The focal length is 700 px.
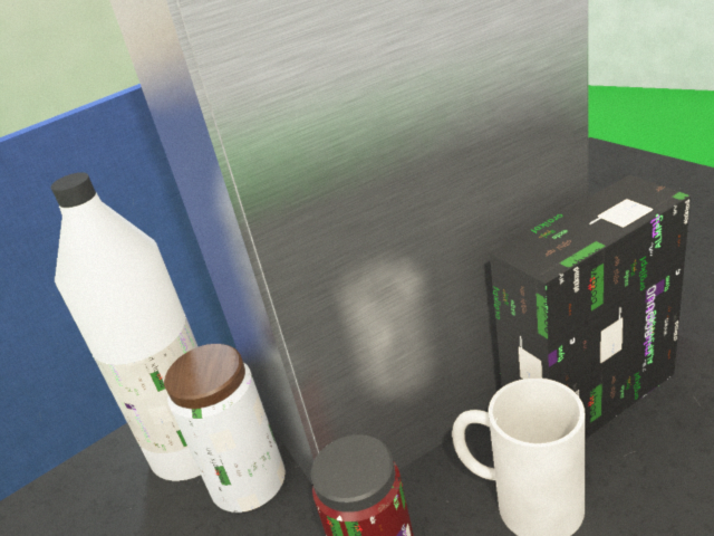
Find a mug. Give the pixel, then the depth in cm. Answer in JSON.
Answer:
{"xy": [533, 470], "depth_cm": 51.9}

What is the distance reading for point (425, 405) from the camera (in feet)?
2.085

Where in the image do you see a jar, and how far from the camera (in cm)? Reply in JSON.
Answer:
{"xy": [359, 489], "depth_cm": 49.2}

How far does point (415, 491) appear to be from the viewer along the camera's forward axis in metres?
0.630

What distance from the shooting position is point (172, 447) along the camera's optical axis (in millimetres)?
666

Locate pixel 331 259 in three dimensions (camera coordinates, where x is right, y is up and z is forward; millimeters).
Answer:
(-18, 6, 513)

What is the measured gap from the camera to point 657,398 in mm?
668

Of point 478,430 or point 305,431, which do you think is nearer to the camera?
point 305,431

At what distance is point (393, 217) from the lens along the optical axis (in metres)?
0.526

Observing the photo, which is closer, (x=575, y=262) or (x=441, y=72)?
(x=441, y=72)

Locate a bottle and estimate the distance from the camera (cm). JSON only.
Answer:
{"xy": [125, 317], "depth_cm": 58.3}

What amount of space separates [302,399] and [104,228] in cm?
21.1

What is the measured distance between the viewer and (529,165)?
0.577 metres

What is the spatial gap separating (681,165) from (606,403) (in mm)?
521

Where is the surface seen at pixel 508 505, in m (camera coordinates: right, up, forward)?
(0.122, -0.191, 0.564)

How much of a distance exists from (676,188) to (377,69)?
0.656 meters

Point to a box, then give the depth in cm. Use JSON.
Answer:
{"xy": [596, 297], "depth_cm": 56.1}

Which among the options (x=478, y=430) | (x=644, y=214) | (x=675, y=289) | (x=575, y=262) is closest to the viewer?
(x=575, y=262)

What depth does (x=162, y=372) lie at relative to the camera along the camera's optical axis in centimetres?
62.2

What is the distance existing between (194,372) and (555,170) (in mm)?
349

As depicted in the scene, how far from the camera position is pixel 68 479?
0.721 metres
